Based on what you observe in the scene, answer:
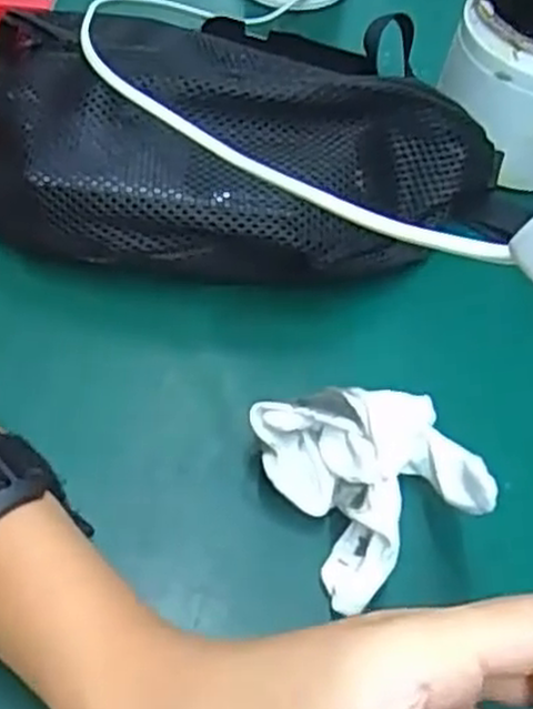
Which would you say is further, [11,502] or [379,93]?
[379,93]

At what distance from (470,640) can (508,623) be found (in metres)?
0.01

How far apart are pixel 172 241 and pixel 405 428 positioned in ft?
0.42

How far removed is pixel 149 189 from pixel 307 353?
10.5cm

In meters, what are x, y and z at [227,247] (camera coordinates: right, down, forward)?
(-0.018, -0.048, 0.366)

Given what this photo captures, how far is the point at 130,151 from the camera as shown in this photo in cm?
35.2

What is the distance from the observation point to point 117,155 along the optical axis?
354mm

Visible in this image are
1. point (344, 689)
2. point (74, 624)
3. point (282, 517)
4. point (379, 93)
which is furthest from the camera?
point (379, 93)

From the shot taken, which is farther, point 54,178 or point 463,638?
point 54,178

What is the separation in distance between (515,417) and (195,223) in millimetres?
172

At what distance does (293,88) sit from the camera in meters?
0.37

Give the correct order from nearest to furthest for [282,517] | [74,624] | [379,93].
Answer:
[74,624], [282,517], [379,93]

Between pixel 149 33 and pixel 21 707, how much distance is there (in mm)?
297

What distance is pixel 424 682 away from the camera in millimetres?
211

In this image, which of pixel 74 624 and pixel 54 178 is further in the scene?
pixel 54 178

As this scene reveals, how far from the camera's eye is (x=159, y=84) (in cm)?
36.2

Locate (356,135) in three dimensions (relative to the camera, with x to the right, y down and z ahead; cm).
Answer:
(4.4, -10.7, 39.5)

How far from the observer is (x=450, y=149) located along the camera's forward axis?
412 millimetres

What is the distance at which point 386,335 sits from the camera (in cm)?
39.4

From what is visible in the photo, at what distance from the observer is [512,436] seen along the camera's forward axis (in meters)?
0.39

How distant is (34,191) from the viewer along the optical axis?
35.7 centimetres

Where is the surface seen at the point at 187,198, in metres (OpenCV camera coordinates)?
(-0.034, -0.068, 0.351)

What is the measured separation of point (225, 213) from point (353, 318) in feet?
0.28
